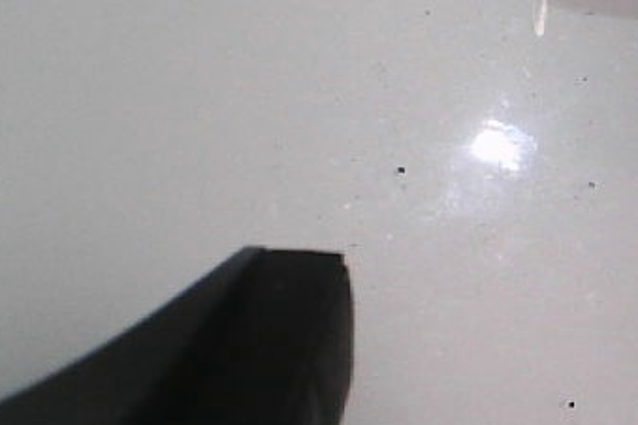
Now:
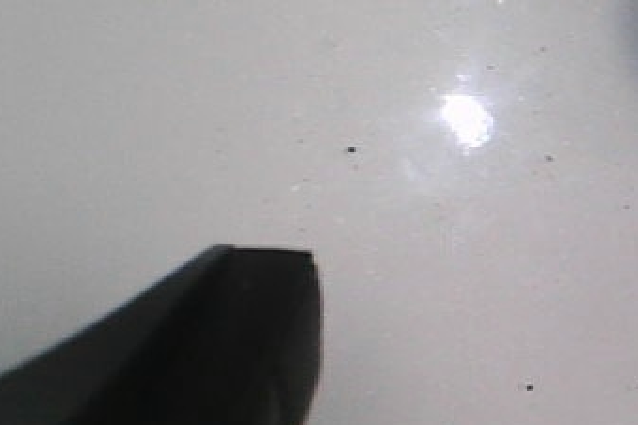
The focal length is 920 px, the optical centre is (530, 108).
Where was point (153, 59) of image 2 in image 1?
[211, 81]
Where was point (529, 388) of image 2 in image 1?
[569, 407]
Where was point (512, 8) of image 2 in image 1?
[555, 39]
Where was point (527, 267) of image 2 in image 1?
[568, 290]
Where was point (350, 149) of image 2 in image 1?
[400, 170]
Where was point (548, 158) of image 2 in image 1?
[589, 185]
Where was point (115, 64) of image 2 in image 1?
[175, 85]
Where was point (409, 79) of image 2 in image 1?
[455, 106]
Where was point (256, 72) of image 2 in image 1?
[309, 95]
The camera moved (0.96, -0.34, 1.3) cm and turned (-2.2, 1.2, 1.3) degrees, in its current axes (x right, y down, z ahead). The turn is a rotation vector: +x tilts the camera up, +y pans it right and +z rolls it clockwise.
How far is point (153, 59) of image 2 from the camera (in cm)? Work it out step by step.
Match in image 1: (211, 81)
Lens distortion: small
Corrected for the turn = (211, 81) rotated by (2.2, -1.2, -1.3) degrees = (188, 53)
Disparity in x = 188 - 153 = 35 px
Pixels from centre = 188 - 530 = -342 px
Depth = (focal length * move right - pixels from centre * move ahead) / disparity = (920 * 0.96 - (-342) * 1.3) / 35 = (883.2 - (-444.6)) / 35 = 1327.8 / 35 = 37.9 cm
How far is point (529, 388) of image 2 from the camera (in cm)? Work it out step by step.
Match in image 1: (569, 407)
Lens distortion: small
Corrected for the turn = (569, 407) rotated by (2.2, -1.2, -1.3) degrees = (556, 367)
Disparity in x = 556 - 529 = 27 px
Pixels from centre = 556 - 530 = 26 px
Depth = (focal length * move right - pixels from centre * move ahead) / disparity = (920 * 0.96 - 26 * 1.3) / 27 = (883.2 - 33.8) / 27 = 849.4 / 27 = 31.5 cm
